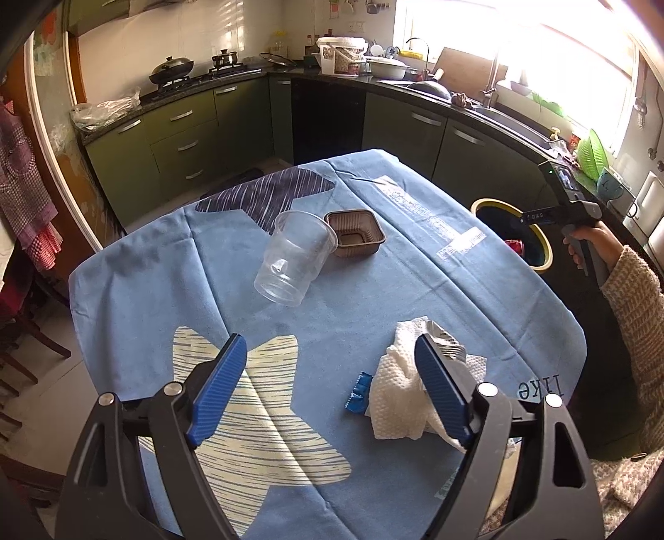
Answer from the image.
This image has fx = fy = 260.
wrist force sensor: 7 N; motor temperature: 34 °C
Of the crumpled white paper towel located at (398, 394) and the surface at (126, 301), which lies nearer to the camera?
The crumpled white paper towel located at (398, 394)
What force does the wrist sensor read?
The wrist force sensor reads 7 N.
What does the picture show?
A gripper is over a table with a blue cloth, a clear plastic cup, a brown tray and crumpled white paper in a kitchen, while a person at the right holds a handheld device.
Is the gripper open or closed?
Open
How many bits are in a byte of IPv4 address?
Eight bits
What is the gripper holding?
Nothing that can be seen
